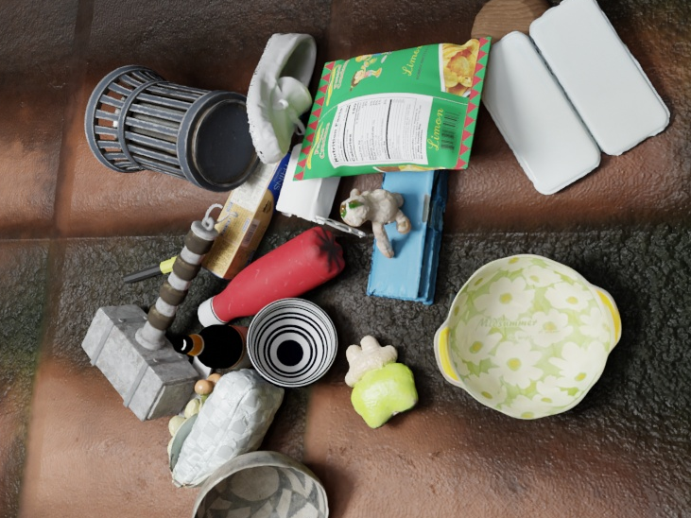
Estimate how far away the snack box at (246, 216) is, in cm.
126.1
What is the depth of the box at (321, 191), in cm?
118.8
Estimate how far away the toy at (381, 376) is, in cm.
113.2
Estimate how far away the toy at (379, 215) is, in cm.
110.7
